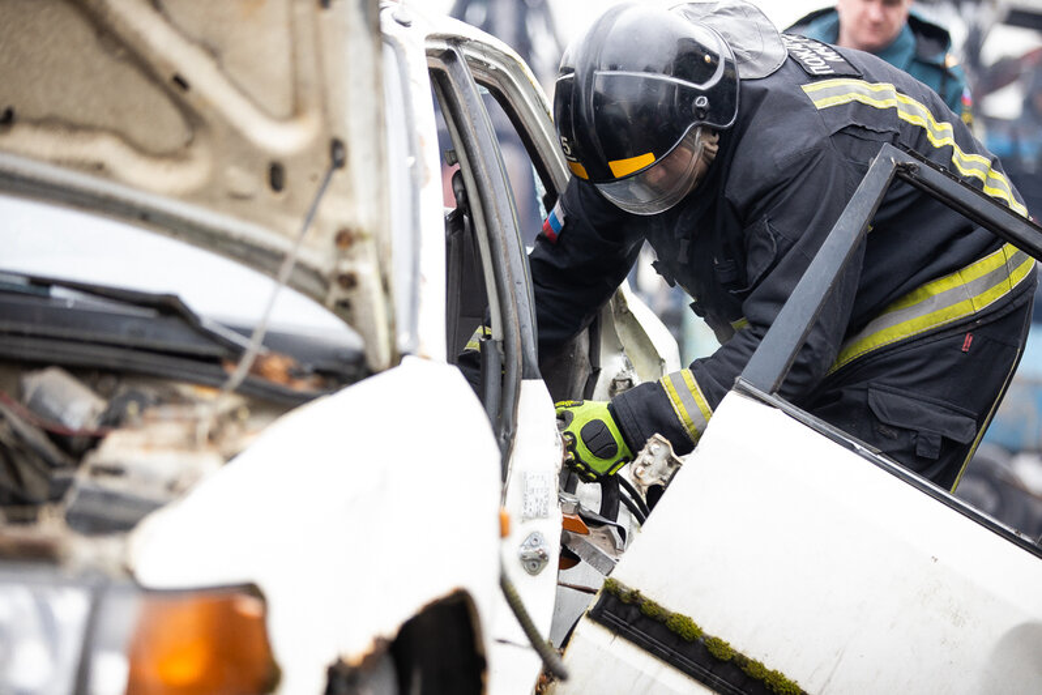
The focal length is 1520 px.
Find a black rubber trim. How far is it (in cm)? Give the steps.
Location: (674, 647)
Edge pixels: (596, 604), (771, 694)
Apparent size = √((771 - 596)² + (694 - 604)²) = 197 px
True size ≈ 26.1 cm
Depth = focal length × true size / apparent size = 1520 × 26.1 / 197 = 201.4 cm
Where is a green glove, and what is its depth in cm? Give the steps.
Location: (592, 438)
Edge pixels: (569, 401), (613, 473)
Apparent size = √((613 - 569)² + (473 - 401)²) = 84 px
True size ≈ 12.7 cm
Depth = focal length × true size / apparent size = 1520 × 12.7 / 84 = 229.8 cm
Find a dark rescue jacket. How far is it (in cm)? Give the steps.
Location: (908, 55)
Edge pixels: (810, 13), (965, 80)
Apparent size = √((965 - 810)² + (80 - 13)²) = 169 px
True size ≈ 39.2 cm
Depth = focal length × true size / apparent size = 1520 × 39.2 / 169 = 352.6 cm
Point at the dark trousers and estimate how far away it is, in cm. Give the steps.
Location: (929, 391)
Edge pixels: (850, 433), (1025, 339)
Apparent size = √((1025 - 850)² + (433 - 339)²) = 199 px
True size ≈ 31.7 cm
Depth = focal length × true size / apparent size = 1520 × 31.7 / 199 = 242.1 cm
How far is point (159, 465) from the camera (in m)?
1.65
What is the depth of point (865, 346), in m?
2.44
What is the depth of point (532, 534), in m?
2.03
